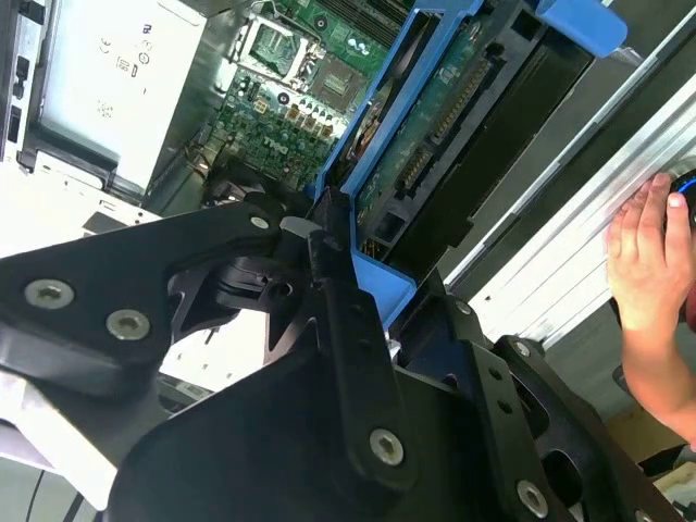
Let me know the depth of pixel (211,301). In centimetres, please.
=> 10.3 centimetres
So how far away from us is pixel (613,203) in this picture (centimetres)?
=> 49.1 centimetres
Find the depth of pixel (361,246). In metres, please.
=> 0.126 metres
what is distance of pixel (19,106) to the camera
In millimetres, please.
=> 272 millimetres
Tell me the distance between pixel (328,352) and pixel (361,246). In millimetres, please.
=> 53 millimetres
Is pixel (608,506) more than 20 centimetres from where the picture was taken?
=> no
